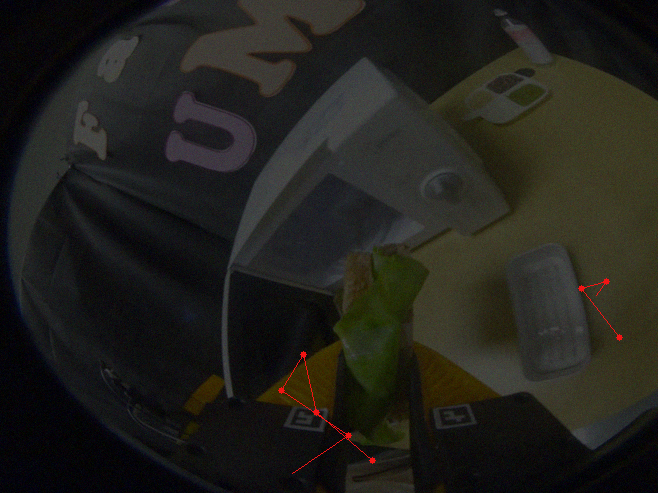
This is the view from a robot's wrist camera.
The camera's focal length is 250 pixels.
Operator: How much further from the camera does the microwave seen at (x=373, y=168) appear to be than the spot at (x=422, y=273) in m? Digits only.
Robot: 0.093
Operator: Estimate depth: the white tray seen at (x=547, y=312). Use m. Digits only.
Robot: 0.175
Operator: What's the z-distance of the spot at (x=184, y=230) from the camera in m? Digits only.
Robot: 0.906
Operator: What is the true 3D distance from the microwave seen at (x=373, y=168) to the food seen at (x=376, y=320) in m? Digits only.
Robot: 0.168
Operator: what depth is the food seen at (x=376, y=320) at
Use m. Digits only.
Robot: 0.110
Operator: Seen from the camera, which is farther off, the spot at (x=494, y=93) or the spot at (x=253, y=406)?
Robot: spot at (x=494, y=93)
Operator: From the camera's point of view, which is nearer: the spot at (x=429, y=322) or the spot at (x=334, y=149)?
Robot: spot at (x=334, y=149)
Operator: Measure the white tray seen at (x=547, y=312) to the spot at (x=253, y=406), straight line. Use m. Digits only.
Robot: 0.286
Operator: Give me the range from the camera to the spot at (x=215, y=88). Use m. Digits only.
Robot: 0.444
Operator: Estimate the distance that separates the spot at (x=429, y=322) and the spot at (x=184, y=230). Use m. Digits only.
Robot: 0.984
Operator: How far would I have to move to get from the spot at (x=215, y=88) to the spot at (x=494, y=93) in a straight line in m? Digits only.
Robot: 0.657
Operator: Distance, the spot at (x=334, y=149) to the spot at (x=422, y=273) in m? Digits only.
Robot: 0.148
